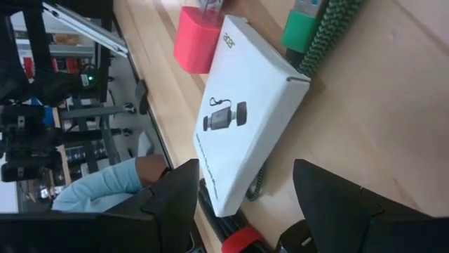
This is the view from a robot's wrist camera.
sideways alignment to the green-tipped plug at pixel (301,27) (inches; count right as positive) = 1.0
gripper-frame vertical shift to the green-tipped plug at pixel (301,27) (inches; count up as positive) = 2.5
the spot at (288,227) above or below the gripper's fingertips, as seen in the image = below
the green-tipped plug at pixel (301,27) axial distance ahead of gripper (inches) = 0.8
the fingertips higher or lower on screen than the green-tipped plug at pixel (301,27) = lower
